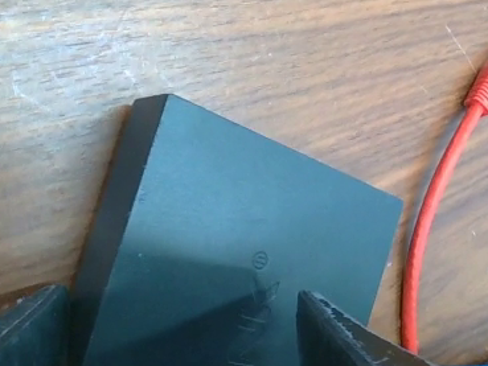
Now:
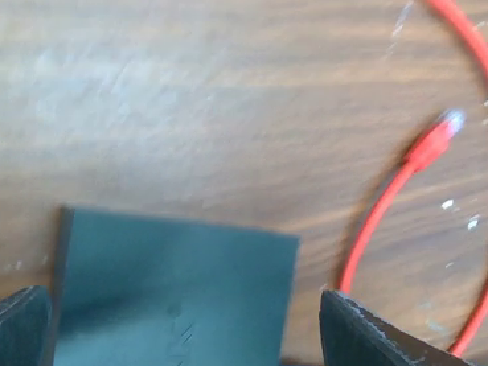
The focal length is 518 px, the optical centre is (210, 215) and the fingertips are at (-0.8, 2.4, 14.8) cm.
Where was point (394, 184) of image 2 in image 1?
[463, 130]
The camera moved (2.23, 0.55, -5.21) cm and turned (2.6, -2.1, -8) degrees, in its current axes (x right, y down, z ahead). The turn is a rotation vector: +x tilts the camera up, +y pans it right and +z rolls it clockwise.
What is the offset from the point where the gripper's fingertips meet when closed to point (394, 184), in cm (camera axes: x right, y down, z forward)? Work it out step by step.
In image 1: (463, 130)
Lens distortion: small
Corrected for the turn = (463, 130) rotated by (-2.6, 2.1, 8) degrees = (494, 190)
Disparity in x = 494 - 394 = 100 px
Pixels from centre = 494 - 210 = 284 px
Depth = (focal length * move right - pixels from centre * move ahead) / disparity = (518 * 2.23 - 284 * (-5.21)) / 100 = (1155.14 - (-1479.64)) / 100 = 2634.78 / 100 = 26.3 cm
Right of the camera = (x - centre x) * depth / focal length = (394 - 210) * 26.3 / 518 = 9.3 cm
Down from the camera = (y - centre y) * depth / focal length = (184 - 215) * 26.3 / 518 = -1.6 cm
Offset = (right, down, depth) - fingertips = (9.3, -1.6, 26.3) - (-0.8, 2.4, 14.8) = (10.1, -4.0, 11.5) cm
Would closing now pinch that exact spot? no
